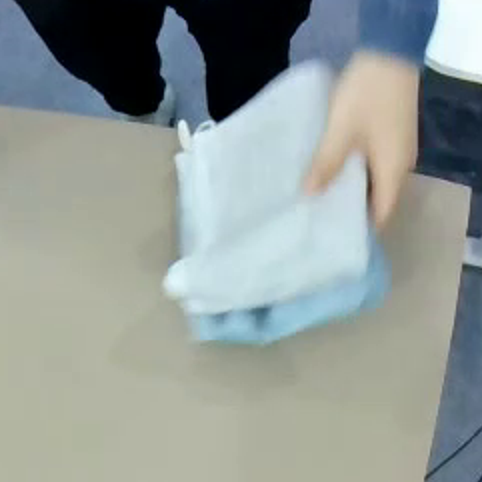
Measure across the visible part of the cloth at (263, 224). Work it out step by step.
True size ~ 19.4 cm
Opposite edges: (228, 121), (299, 329)
Apparent size = sqrt((299 - 228)**2 + (329 - 121)**2) = 220 px
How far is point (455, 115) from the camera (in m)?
1.34
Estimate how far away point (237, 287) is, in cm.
57.5
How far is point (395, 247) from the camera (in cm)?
63.7
